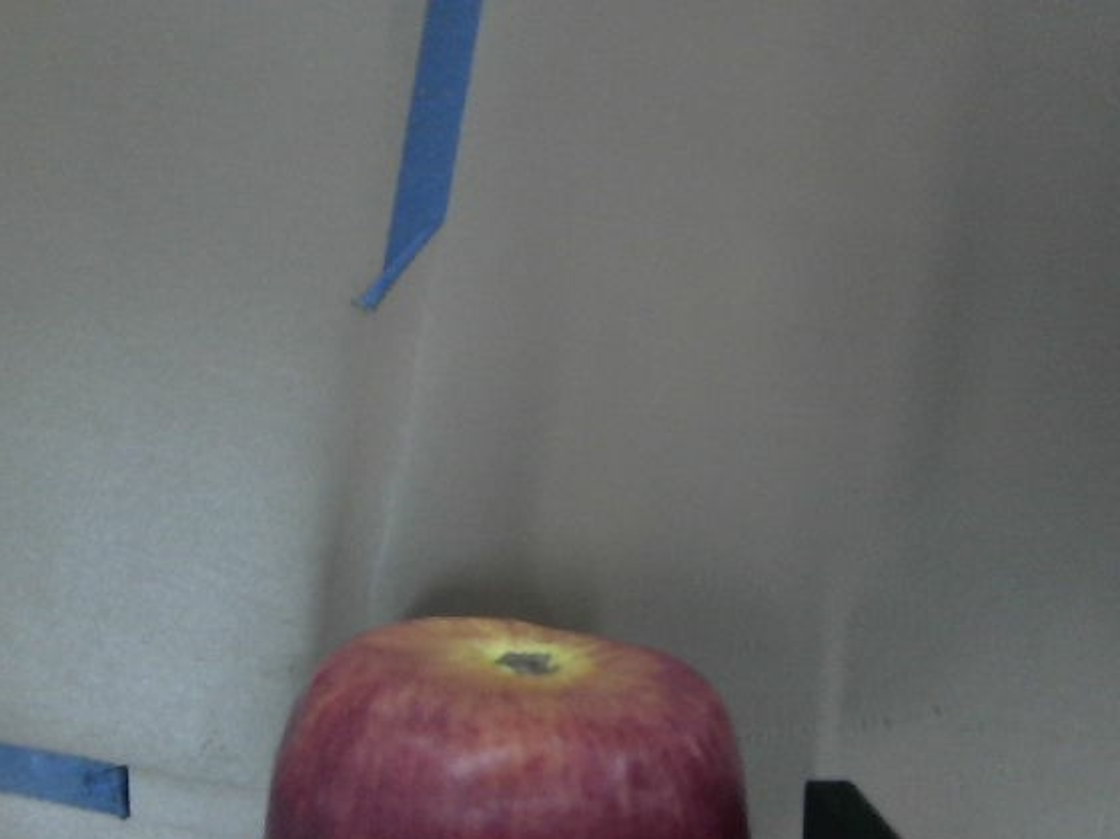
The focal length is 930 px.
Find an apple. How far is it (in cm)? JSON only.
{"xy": [499, 789], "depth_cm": 13.1}
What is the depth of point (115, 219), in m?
0.175
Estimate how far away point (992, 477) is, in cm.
17.6
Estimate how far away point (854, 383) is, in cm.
17.5
